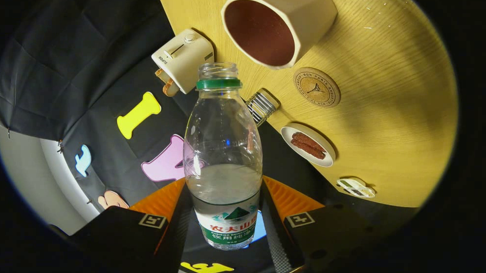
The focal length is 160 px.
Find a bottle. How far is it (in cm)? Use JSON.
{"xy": [222, 154], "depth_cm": 9.7}
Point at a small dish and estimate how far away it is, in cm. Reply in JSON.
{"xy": [294, 128], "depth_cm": 41.2}
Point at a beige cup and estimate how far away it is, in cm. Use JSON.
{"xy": [283, 8], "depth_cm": 8.0}
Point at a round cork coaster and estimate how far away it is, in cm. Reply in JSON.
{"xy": [316, 85], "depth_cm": 25.7}
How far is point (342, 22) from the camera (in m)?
0.121
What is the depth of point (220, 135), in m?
0.098
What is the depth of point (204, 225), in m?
0.105
